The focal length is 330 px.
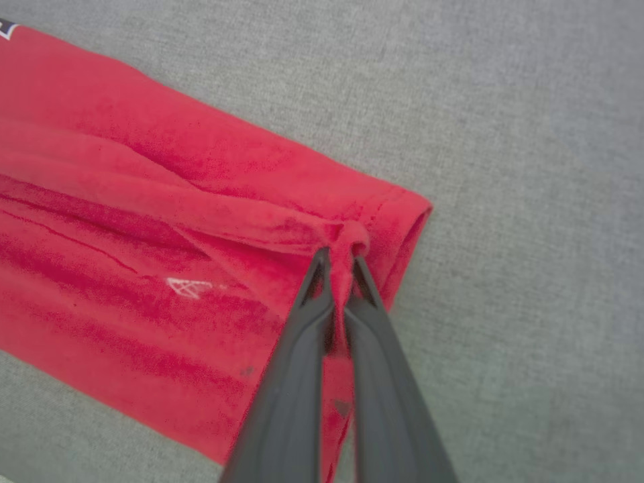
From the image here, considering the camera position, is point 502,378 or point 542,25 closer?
point 502,378

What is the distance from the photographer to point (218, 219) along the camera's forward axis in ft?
0.455

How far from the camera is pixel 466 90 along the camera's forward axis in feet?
0.499

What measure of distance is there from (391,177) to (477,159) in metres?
0.040

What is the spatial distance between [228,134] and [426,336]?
4.90 inches

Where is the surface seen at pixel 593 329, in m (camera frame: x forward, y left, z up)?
(0.130, -0.112, -0.036)

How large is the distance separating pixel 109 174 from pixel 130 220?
23mm

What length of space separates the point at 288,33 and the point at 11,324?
19.3 cm

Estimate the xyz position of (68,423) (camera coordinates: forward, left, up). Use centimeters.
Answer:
(15.0, 11.6, -8.4)

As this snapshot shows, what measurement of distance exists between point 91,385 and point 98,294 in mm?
41

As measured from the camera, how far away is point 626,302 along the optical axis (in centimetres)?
13.0

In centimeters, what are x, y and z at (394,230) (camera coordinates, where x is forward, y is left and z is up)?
(13.2, -2.9, 0.5)

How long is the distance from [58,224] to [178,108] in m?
0.078

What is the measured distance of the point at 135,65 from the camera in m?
0.168

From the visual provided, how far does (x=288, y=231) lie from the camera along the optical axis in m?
0.133

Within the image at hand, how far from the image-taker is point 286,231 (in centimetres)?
13.3

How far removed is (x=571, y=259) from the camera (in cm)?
13.5

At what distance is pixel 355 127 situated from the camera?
0.151 meters

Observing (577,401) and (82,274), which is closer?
(577,401)

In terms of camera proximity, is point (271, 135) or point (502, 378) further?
point (271, 135)

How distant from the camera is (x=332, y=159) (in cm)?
14.9
